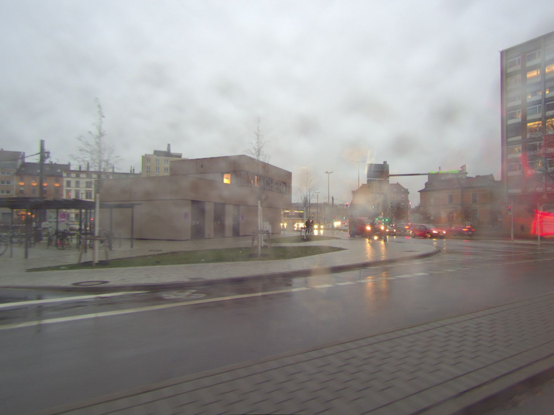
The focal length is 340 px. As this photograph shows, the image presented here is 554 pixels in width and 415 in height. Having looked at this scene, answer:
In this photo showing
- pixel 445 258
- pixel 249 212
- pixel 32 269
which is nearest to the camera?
pixel 32 269

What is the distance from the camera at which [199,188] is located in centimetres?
2610

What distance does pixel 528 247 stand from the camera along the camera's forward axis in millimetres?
27786

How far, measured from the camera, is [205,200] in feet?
88.4

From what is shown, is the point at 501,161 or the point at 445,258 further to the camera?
the point at 501,161

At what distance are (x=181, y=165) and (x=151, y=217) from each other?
11358 millimetres

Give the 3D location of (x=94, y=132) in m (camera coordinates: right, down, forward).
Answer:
(-6.75, -2.67, 12.43)

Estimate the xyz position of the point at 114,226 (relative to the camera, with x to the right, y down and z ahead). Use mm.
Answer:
(-12910, 1470, 26656)

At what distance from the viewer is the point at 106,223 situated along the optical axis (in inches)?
1065

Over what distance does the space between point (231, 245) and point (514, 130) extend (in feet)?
253

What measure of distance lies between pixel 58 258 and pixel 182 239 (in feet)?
35.2

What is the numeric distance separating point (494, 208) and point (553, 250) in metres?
33.3

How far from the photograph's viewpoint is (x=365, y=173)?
27.8 meters

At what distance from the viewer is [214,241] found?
2219 cm

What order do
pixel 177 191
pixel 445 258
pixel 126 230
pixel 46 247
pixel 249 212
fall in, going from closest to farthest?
pixel 46 247 → pixel 177 191 → pixel 126 230 → pixel 249 212 → pixel 445 258

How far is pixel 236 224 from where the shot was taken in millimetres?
31888

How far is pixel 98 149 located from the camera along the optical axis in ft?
40.8

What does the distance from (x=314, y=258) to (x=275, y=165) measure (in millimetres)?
28908

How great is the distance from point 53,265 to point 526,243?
3217 centimetres

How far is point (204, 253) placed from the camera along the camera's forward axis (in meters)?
16.5

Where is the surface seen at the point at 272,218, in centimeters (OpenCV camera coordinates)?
(-57, 115, 3900)

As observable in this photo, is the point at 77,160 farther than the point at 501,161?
No
